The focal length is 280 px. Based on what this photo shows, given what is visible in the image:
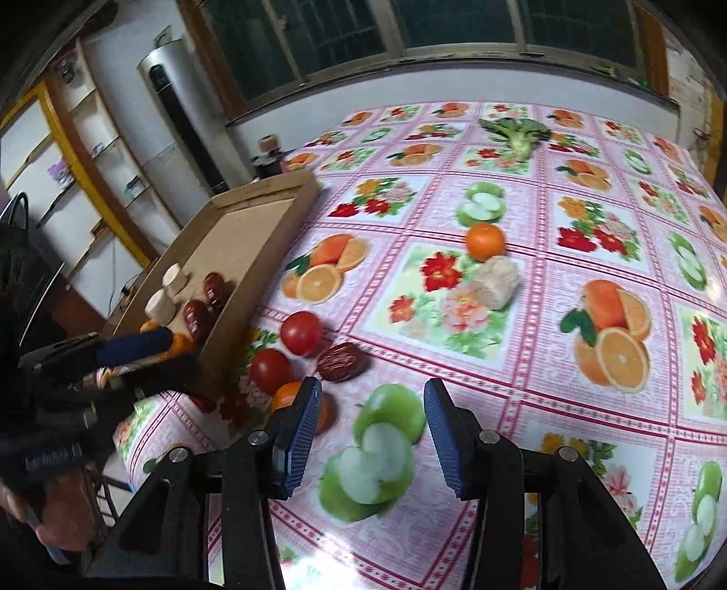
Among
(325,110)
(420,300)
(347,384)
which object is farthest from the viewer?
(325,110)

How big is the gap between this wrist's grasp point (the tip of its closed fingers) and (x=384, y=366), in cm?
4.9

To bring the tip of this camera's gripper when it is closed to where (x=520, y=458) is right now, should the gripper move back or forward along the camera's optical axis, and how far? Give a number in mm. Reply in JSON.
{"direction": "back", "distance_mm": 65}

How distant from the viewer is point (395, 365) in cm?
17.6

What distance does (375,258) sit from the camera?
0.243 metres

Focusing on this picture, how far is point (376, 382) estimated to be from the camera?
172mm

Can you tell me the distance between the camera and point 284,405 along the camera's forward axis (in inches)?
5.86

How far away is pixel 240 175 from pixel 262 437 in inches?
85.39

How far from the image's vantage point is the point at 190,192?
174.3 centimetres

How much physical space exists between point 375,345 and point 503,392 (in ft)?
0.293

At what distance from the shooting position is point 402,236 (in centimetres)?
25.2

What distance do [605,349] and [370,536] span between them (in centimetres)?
18.1

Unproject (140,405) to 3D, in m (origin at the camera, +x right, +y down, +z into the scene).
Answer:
(-0.240, 0.097, 0.206)

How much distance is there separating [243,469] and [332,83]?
1.702 meters

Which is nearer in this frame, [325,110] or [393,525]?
[393,525]

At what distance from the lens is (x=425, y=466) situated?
0.436ft

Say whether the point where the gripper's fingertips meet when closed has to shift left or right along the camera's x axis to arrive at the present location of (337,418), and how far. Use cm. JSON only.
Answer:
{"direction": "left", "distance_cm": 2.1}

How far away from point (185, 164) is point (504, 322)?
7.918 feet

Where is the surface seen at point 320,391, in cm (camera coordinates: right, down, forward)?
(-2.2, 3.4, 11.5)

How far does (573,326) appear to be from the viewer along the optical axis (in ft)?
0.499

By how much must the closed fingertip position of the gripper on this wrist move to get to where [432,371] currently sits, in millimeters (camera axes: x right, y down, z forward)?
(37, -1, 37)

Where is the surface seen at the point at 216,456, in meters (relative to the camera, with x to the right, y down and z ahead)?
(-0.049, 0.046, 0.071)

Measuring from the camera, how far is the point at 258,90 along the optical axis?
4.592 feet

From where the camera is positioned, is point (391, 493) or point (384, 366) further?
point (384, 366)

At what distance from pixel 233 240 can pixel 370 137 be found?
1.132ft

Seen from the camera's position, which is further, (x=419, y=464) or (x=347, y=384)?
(x=347, y=384)

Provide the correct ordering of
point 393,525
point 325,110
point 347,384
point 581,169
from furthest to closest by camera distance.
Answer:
point 325,110, point 581,169, point 347,384, point 393,525
